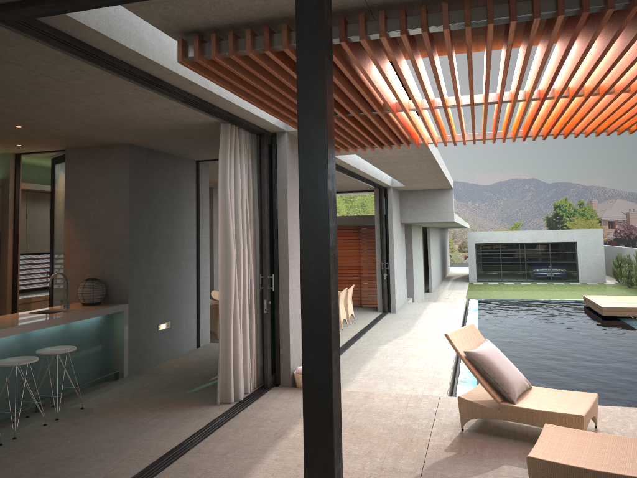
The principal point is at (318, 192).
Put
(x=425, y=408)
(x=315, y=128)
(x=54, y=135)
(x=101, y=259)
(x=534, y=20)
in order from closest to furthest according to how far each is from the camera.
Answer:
(x=315, y=128) < (x=534, y=20) < (x=425, y=408) < (x=54, y=135) < (x=101, y=259)

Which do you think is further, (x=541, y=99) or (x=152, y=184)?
(x=152, y=184)

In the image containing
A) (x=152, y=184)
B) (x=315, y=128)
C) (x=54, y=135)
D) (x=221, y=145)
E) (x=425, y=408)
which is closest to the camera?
(x=315, y=128)

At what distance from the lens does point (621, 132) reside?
5992 millimetres

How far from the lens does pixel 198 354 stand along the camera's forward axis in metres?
8.11

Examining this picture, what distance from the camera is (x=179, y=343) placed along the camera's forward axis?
8097 millimetres

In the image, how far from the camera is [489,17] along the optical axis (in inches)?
111

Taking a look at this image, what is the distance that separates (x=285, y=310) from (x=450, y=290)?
20782 mm

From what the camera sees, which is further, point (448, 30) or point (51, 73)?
point (51, 73)

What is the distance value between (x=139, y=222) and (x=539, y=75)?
5370 mm

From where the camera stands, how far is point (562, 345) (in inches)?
386

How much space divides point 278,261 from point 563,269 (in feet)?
86.7

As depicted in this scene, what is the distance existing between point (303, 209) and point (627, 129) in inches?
198

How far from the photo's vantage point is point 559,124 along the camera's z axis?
5.83m

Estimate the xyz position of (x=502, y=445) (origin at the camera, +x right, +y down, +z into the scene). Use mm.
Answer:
(1484, 2042, 4437)

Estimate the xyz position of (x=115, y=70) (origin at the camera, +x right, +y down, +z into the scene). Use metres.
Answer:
(-1.45, -0.87, 3.92)

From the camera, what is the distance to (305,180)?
7.18ft

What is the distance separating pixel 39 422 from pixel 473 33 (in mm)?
5120

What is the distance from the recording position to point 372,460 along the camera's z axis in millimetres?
4209

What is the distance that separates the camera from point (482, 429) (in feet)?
15.8

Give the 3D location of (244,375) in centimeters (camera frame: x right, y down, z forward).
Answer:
(-81, 200, 601)

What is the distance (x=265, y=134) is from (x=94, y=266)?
2911mm

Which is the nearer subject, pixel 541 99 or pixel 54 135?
pixel 541 99
